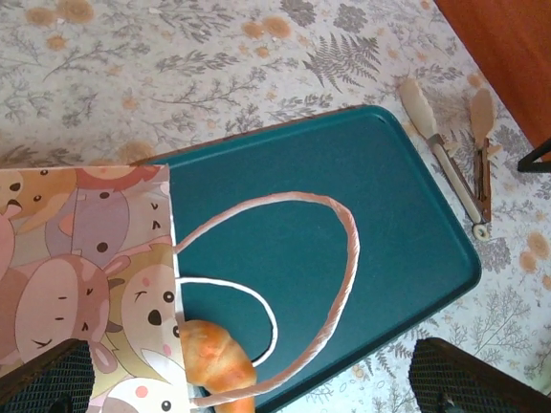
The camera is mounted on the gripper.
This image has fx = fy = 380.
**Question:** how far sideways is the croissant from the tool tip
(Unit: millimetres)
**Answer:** left 24 mm

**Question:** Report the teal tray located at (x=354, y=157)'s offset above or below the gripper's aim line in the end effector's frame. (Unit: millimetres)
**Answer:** down 57 mm

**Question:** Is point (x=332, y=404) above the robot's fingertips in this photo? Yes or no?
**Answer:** no

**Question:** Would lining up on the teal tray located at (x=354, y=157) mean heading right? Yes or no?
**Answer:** yes

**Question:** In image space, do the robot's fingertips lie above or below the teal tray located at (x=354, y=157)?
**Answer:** below

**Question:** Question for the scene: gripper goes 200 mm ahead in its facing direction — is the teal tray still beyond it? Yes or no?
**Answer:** yes

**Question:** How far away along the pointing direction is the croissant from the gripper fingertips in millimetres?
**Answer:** about 144 mm

